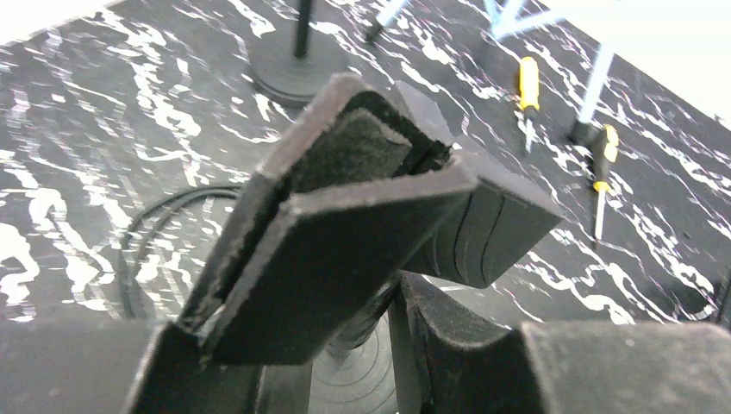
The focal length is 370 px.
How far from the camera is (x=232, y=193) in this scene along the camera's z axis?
33.5 cm

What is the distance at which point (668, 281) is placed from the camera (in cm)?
38.4

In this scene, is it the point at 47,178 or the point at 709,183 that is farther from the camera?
the point at 709,183

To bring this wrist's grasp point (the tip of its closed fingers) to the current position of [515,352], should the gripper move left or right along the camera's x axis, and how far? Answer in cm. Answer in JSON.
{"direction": "right", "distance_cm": 1.8}

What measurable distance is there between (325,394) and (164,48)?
1.259ft

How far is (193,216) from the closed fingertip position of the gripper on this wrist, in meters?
0.225

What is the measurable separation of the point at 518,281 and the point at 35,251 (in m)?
0.412

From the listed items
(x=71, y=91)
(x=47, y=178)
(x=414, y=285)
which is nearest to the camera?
(x=414, y=285)

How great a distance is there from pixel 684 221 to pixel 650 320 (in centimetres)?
14.8

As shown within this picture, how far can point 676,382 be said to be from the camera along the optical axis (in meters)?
0.031

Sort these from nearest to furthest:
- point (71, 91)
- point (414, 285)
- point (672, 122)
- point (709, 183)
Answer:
point (414, 285) < point (71, 91) < point (709, 183) < point (672, 122)

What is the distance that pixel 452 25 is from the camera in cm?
50.5

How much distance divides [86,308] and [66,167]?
0.130 metres

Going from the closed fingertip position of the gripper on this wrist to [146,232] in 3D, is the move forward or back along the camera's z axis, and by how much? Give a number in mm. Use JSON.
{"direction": "forward", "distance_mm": 160}

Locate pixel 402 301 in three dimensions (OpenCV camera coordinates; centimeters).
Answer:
(1.1, 2.3, 9.6)

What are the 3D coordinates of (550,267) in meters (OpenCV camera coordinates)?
(0.189, 0.056, 0.366)

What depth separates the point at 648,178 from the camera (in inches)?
17.54

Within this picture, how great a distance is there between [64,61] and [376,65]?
327mm

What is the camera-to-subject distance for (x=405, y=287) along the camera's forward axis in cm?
10.1

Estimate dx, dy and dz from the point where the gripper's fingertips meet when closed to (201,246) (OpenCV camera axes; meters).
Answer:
(-0.131, 0.012, 0.165)

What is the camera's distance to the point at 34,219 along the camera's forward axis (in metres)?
0.299

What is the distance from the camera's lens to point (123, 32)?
0.400m

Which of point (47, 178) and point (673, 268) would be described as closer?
point (47, 178)

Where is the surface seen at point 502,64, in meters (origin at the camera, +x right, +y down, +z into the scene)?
(0.189, -0.193, 0.489)

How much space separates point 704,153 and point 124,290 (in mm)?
681

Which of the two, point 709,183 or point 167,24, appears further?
point 709,183

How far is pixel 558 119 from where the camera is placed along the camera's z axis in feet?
1.514
